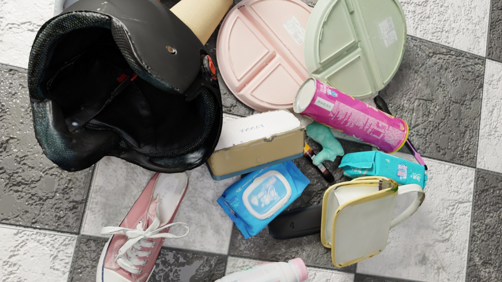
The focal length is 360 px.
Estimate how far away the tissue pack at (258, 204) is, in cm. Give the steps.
Opposite edges: (231, 220), (294, 163)
Actual size across the line of sight ≈ 15.0 cm
Size in pixels = √((294 − 231)² + (220 − 163)²) = 85 px
Depth = focal length × actual size ÷ size in pixels = 360 × 15.0 ÷ 85 = 63.5 cm
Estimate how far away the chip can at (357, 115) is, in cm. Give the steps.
Opposite edges: (297, 92), (405, 141)
Actual size across the line of sight ≈ 21.9 cm
Size in pixels = √((405 − 297)² + (141 − 92)²) = 119 px
Depth = focal length × actual size ÷ size in pixels = 360 × 21.9 ÷ 119 = 66.3 cm
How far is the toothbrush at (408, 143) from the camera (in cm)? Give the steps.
Opposite edges: (374, 97), (427, 167)
Actual size across the line of sight ≈ 18.0 cm
Size in pixels = √((427 − 374)² + (167 − 97)²) = 88 px
Depth = focal length × actual size ÷ size in pixels = 360 × 18.0 ÷ 88 = 73.6 cm
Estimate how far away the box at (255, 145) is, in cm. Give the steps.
Opposite edges: (206, 161), (304, 134)
Actual size across the line of sight ≈ 17.3 cm
Size in pixels = √((304 − 206)² + (161 − 134)²) = 102 px
Depth = focal length × actual size ÷ size in pixels = 360 × 17.3 ÷ 102 = 61.1 cm
